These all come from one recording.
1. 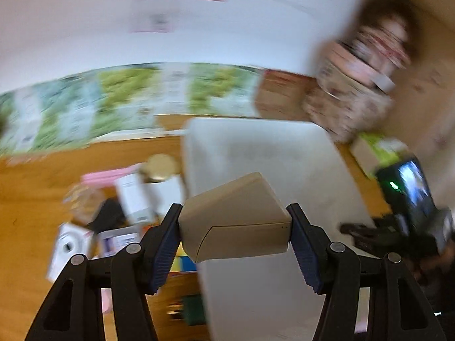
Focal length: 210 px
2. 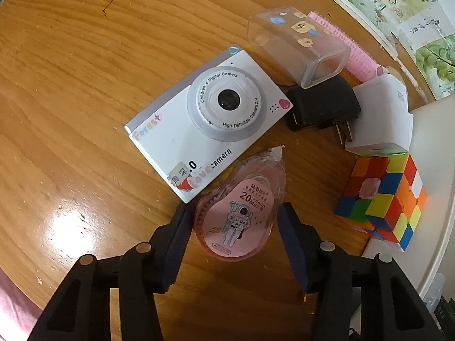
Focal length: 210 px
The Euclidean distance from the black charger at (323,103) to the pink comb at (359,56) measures 8 cm.
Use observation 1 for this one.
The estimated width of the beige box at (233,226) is 6 cm.
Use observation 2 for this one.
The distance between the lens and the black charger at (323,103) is 13 cm.
